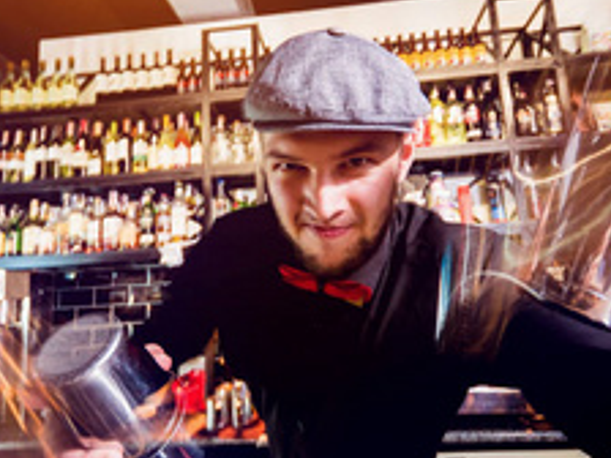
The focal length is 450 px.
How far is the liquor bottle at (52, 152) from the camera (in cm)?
314.8
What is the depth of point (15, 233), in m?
3.123
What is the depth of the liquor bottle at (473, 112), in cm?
290.8
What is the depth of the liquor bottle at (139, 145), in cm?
309.1
